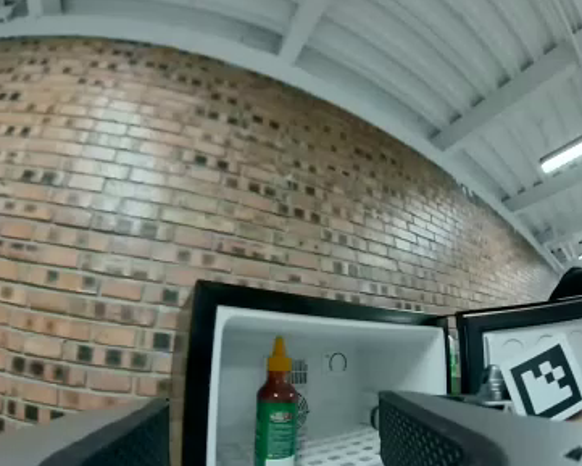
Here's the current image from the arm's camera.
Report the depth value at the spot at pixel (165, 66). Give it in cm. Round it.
~100 centimeters

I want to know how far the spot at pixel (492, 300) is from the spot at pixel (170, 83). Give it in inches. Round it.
~98 inches

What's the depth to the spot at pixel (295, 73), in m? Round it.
~1.46 meters

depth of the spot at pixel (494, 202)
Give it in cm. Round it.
~237 centimeters

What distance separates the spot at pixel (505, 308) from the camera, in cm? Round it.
~31 centimeters

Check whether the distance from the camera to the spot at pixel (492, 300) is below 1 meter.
no

